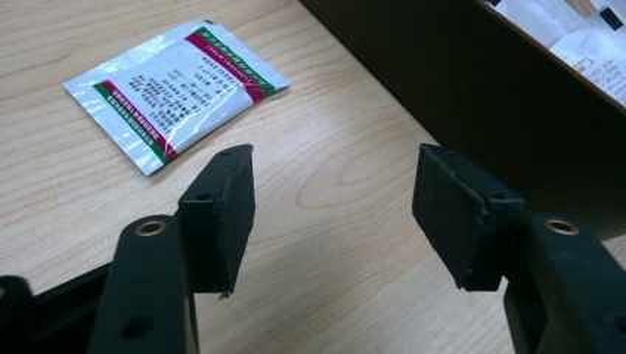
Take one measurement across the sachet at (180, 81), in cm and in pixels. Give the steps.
Actual size ≈ 8.1 cm
Opposite edges: (105, 130), (242, 43)
Size in pixels = √((242 - 105)² + (130 - 43)²) = 162 px
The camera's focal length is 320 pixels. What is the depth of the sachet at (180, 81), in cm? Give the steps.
Depth = focal length · actual size / size in pixels = 320 · 8.1 / 162 = 16.0 cm
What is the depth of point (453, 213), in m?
0.080
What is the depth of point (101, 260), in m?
0.118
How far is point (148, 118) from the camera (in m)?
0.142
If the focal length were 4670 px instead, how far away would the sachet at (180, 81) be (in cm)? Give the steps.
Depth = focal length · actual size / size in pixels = 4670 · 8.1 / 162 = 233.5 cm
